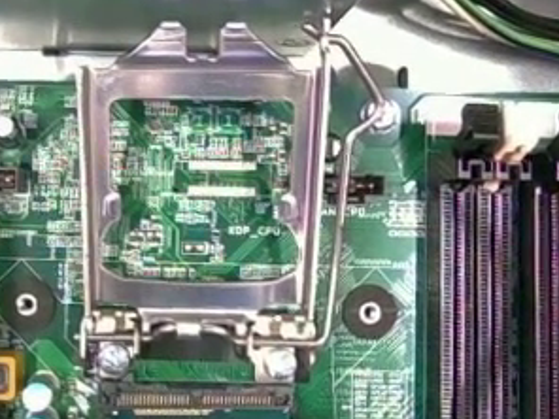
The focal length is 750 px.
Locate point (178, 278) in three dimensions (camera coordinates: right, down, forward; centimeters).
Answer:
(-2.2, 1.5, 16.3)

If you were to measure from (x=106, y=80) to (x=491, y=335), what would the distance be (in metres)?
0.098

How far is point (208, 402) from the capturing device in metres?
0.158

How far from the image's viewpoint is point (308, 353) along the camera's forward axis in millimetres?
164

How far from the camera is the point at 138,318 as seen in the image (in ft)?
0.516

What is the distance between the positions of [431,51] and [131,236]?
82mm

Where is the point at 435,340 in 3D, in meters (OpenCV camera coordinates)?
(0.033, 0.028, 0.171)

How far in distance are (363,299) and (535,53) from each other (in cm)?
7.0

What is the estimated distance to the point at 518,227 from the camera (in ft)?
0.563

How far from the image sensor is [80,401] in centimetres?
16.0

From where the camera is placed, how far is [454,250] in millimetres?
169

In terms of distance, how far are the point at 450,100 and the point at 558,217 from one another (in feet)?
0.109

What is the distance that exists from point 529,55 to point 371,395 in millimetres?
86

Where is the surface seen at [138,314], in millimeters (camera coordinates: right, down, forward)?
(-30, 22, 157)

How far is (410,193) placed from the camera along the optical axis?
0.562 ft

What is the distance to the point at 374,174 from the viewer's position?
0.159 meters

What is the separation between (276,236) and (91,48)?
5.9 cm

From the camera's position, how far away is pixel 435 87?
18.1 cm
